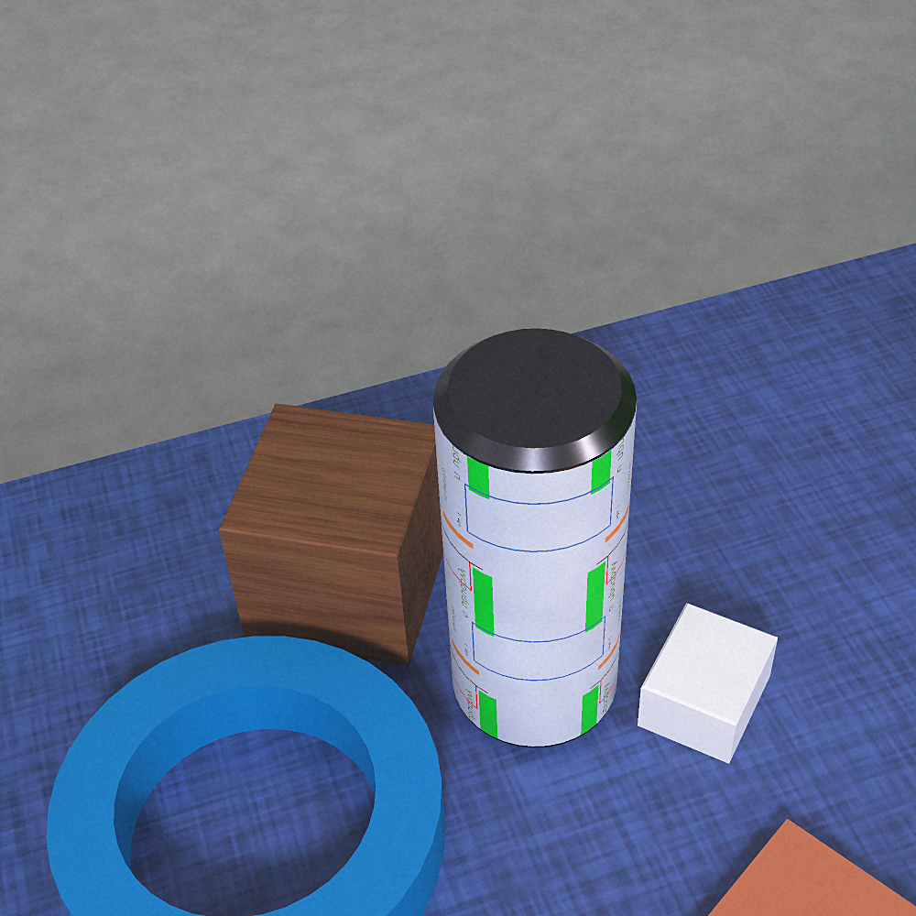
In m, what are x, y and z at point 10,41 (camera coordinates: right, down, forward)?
(-0.792, -0.737, 2.563)

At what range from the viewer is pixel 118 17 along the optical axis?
2.607 metres

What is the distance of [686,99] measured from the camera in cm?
235.5

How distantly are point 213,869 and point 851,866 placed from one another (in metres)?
0.186

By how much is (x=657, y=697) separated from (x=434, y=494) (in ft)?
0.326

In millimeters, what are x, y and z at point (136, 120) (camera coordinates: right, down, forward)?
(-526, -553, 2374)

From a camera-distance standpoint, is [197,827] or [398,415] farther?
[398,415]

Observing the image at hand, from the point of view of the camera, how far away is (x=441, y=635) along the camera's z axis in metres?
0.487

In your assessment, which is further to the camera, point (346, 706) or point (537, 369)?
point (346, 706)

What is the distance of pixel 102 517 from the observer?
0.529m

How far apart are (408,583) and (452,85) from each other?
81.11 inches

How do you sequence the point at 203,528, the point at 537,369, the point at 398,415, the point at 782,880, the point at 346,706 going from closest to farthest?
the point at 537,369 < the point at 782,880 < the point at 346,706 < the point at 203,528 < the point at 398,415

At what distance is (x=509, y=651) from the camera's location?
41.6 cm

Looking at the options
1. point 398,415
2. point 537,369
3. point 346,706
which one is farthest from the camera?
point 398,415

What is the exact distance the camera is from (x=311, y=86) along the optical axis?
2.424 metres

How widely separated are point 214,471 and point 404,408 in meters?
0.077

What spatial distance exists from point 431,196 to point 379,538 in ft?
5.928

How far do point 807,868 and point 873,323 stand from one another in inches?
9.94

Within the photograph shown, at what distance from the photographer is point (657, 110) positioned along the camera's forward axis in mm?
2336

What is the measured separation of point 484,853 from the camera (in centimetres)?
43.1

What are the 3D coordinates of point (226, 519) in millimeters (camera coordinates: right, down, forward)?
(-72, 19, 450)

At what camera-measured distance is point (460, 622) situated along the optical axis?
424mm
